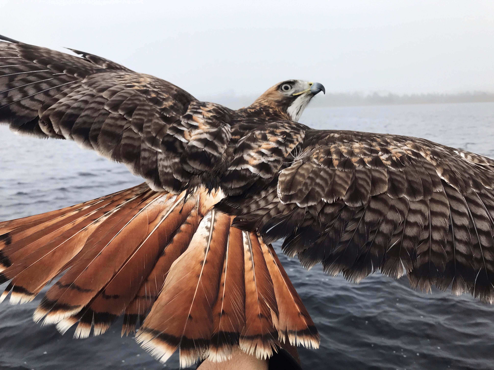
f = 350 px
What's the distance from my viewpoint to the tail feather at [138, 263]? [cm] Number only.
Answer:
40.3
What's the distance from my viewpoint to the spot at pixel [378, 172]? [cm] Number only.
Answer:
41.5
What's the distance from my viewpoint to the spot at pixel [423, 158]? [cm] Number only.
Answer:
43.9
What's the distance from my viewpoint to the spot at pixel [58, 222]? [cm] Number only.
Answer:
45.6
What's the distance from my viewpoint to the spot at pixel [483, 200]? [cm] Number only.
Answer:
43.3
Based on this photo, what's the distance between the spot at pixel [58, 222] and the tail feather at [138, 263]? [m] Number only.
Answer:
0.137
